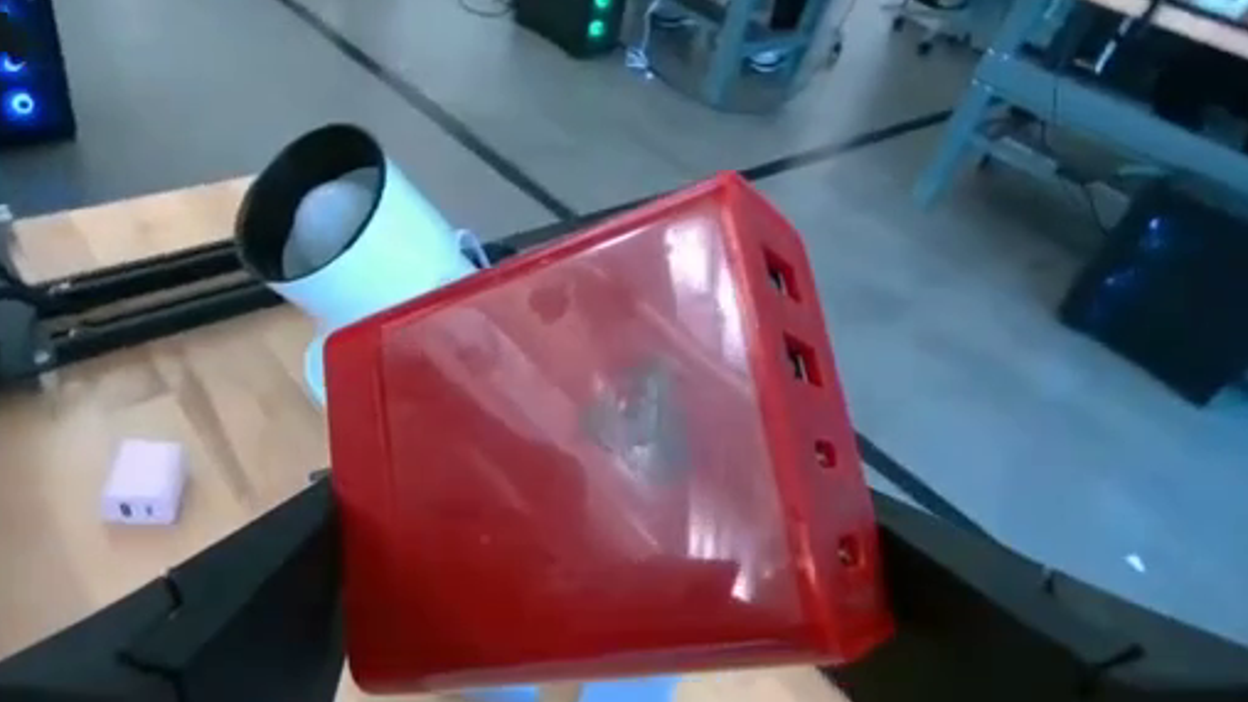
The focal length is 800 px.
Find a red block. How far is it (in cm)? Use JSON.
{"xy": [592, 466], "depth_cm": 8.0}
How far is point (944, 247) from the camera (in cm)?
275.6
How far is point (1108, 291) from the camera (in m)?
2.399
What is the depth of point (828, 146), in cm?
322.7
